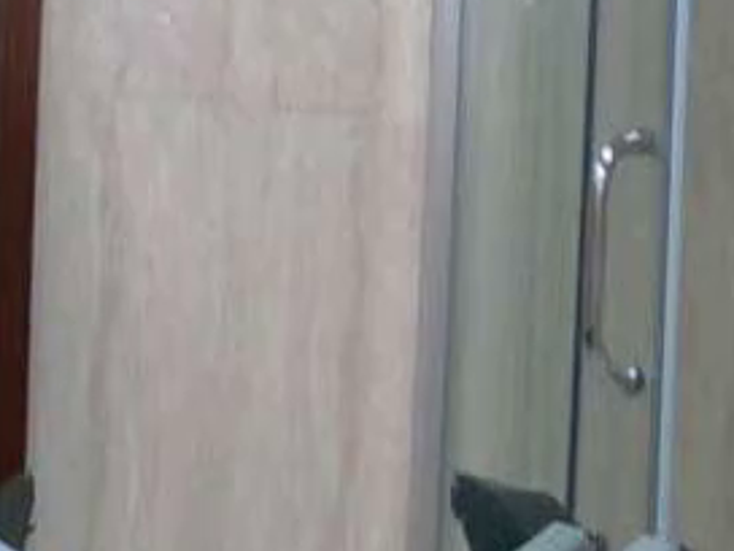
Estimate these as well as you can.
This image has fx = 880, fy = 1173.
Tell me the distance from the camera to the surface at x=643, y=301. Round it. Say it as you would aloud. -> seventy-five centimetres
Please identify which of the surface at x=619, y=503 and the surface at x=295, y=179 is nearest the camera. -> the surface at x=619, y=503
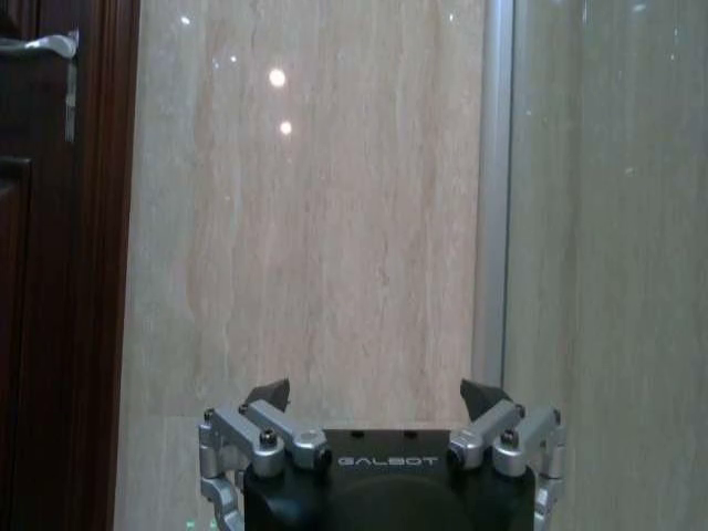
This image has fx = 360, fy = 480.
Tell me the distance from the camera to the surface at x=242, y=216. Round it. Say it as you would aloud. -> forty-nine centimetres
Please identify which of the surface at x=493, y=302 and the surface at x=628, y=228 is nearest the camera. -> the surface at x=493, y=302
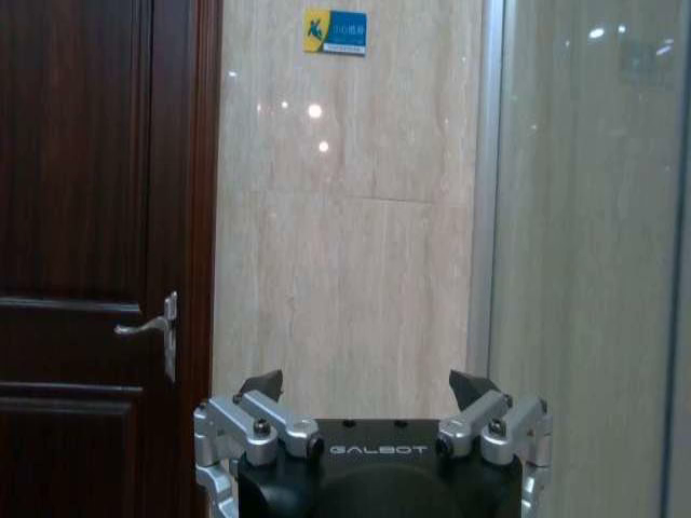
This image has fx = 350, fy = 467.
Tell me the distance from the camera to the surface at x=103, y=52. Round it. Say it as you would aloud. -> seventy-four centimetres
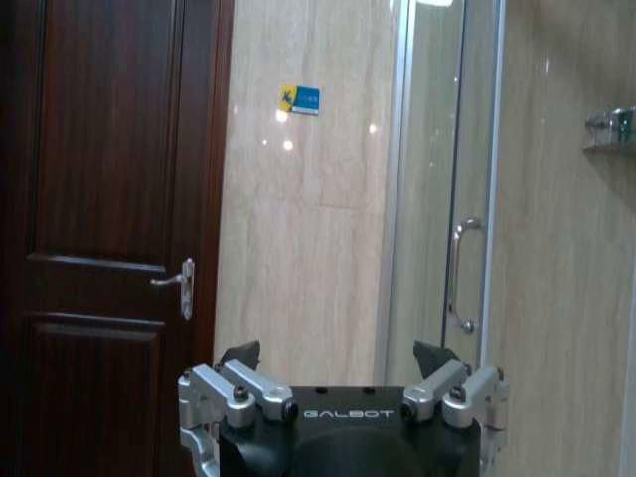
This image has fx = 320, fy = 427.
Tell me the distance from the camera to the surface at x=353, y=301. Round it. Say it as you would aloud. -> one hundred one centimetres
